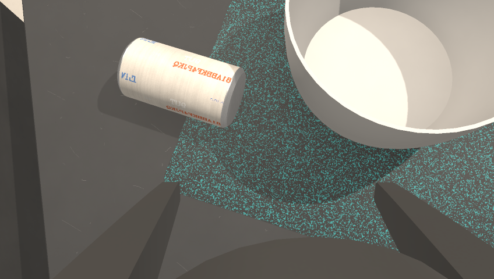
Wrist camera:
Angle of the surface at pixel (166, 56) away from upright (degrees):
71 deg
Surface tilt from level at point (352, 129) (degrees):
86 deg
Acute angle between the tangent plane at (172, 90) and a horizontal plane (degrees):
37 deg
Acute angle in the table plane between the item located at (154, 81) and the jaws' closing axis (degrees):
19 deg
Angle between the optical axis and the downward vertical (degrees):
15 deg
